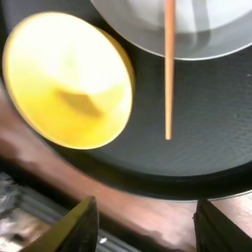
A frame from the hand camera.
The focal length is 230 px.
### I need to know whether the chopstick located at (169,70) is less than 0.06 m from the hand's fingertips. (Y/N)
N.

